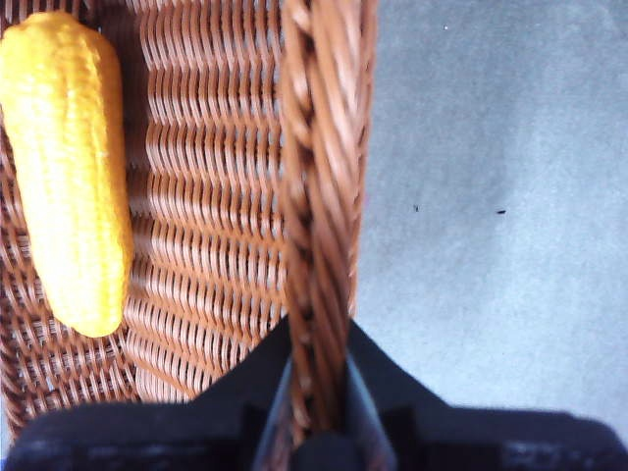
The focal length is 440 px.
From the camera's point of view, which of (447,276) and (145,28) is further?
(447,276)

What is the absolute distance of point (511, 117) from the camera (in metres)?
0.28

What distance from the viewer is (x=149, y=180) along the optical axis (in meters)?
0.21

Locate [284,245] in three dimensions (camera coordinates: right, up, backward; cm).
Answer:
(-1.5, -0.5, -17.3)

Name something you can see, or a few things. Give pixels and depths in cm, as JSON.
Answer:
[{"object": "yellow corn cob", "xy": [69, 167], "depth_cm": 18.7}, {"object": "wicker basket", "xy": [320, 146], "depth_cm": 9.1}, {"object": "grey table", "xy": [491, 196], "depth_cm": 29.2}]

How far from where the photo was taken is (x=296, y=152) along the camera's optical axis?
9.5 centimetres

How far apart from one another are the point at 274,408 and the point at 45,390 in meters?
0.22

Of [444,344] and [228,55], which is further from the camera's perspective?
[444,344]

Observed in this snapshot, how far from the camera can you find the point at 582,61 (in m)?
0.27

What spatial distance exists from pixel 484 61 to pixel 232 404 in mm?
278

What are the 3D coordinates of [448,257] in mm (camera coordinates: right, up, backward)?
(87, -16, -303)

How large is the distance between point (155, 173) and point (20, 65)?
6.5 centimetres

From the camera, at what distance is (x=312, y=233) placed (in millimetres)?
96

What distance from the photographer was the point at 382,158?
0.980ft

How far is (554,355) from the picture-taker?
303 millimetres

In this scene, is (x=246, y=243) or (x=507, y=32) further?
(x=507, y=32)

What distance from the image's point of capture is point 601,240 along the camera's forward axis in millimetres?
287

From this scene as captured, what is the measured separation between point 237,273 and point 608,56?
0.843ft
